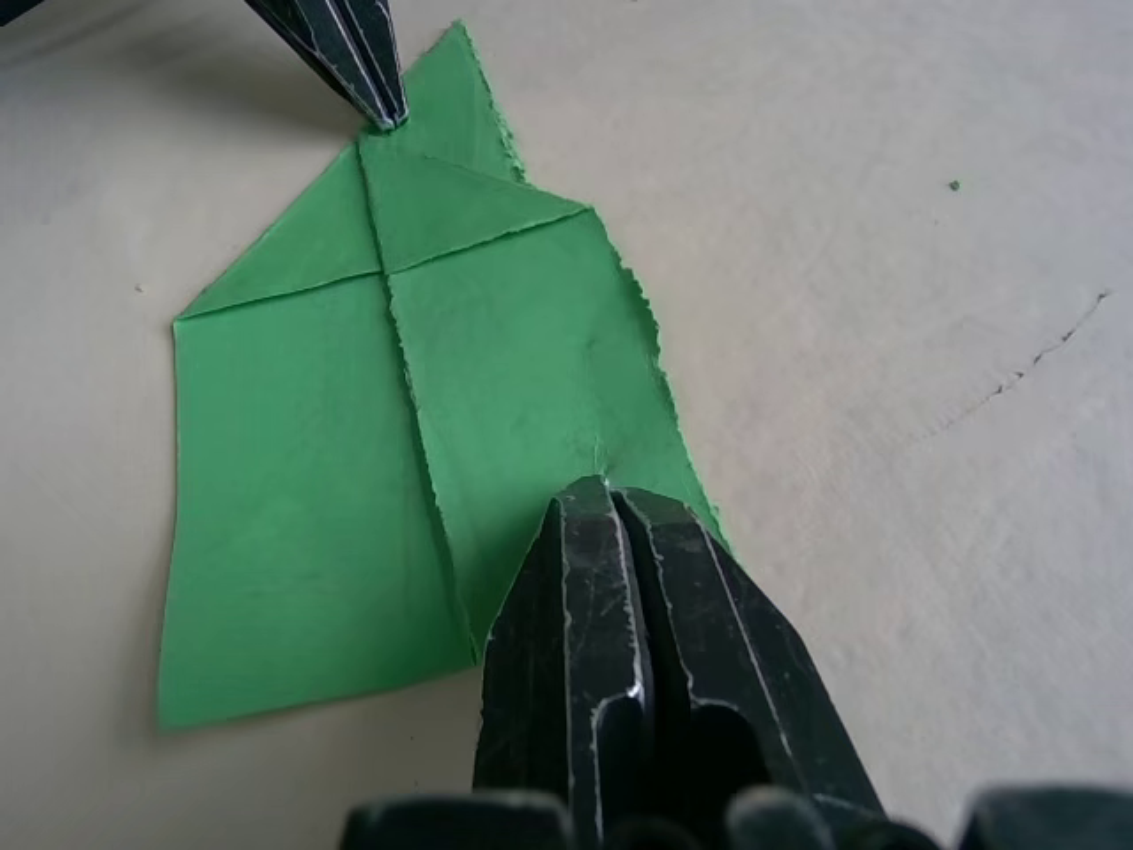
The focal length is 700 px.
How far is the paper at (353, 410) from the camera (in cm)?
12.2
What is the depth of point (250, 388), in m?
0.13
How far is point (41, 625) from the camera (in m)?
0.11
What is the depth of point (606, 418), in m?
0.11
